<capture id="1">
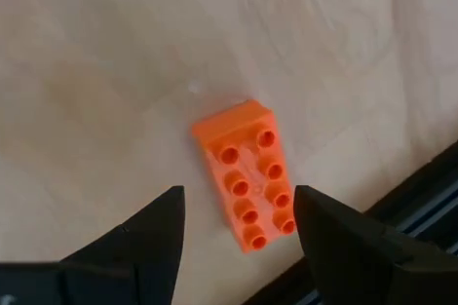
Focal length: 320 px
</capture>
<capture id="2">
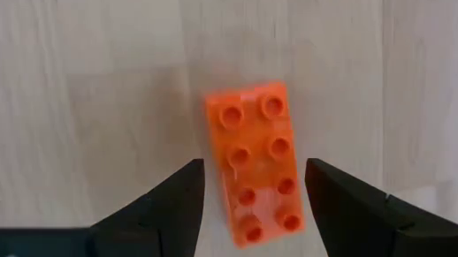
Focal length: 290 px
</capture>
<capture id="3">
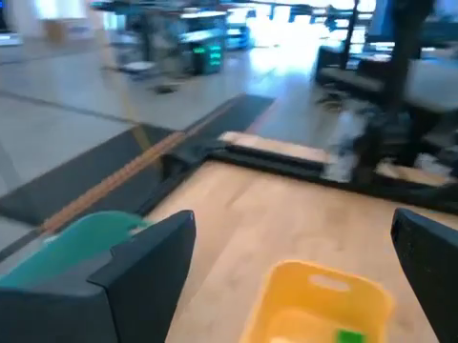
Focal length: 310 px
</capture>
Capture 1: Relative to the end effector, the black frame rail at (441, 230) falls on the right.
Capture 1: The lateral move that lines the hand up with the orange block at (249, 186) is 0.7 centimetres to the right.
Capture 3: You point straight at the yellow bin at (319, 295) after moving 5.8 centimetres to the right and 21.9 centimetres down.
